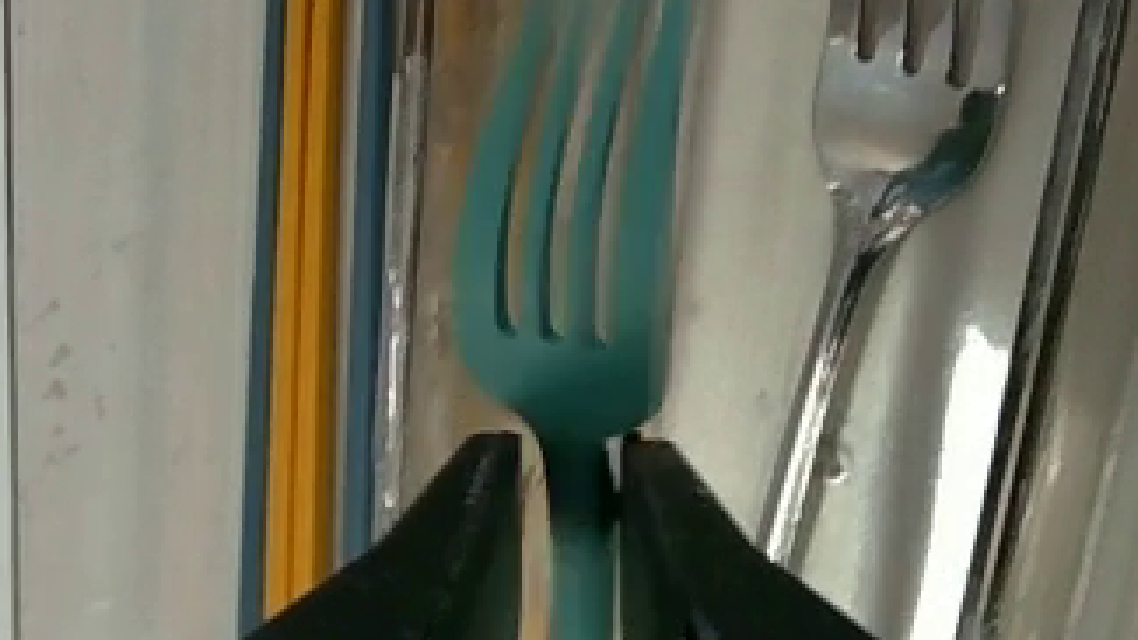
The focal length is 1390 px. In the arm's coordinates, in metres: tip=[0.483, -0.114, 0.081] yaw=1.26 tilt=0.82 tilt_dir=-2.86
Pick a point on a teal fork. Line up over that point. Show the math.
Teal fork: at (579, 218)
Where the gripper would land: (565, 470)
Gap right in the picture ≈ 0.003 m
Gap up in the picture ≈ 0.027 m
Picture right, in the arm's axes = (cos(yaw), sin(yaw)) = (cos(1.26), sin(1.26)) = (0.306, 0.952)
Picture up, in the arm's axes = (-sin(yaw), cos(yaw)) = (-0.952, 0.306)
Move = gap right × picture right + gap up × picture up = 0.003 × (0.306, 0.952) + 0.027 × (-0.952, 0.306) = (-0.025, 0.011) m
Goal = tip + move = (0.483, -0.114) + (-0.025, 0.011) = (0.458, -0.103) m
Length of the move = √((-0.025)² + 0.011²) = 0.027 m
Lined up to begin with (within 0.02 m)? 0.027 ≥ 0.02, so no
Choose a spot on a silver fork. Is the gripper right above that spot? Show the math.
Silver fork: at (912, 8)
Where the gripper would land: (565, 470)
Gap right in the picture ≈ 0.011 m
Gap up in the picture ≈ 0.048 m
Picture right, in the arm's axes = (cos(yaw), sin(yaw)) = (cos(1.26), sin(1.26)) = (0.306, 0.952)
Picture up, in the arm's axes = (-sin(yaw), cos(yaw)) = (-0.952, 0.306)
Move = gap right × picture right + gap up × picture up = 0.011 × (0.306, 0.952) + 0.048 × (-0.952, 0.306) = (-0.042, 0.025) m
Goal = tip + move = (0.483, -0.114) + (-0.042, 0.025) = (0.441, -0.089) m
Length of the move = √((-0.042)² + 0.025²) = 0.049 m
Lined up (within 0.02 m)? 0.049 ≥ 0.02, so no
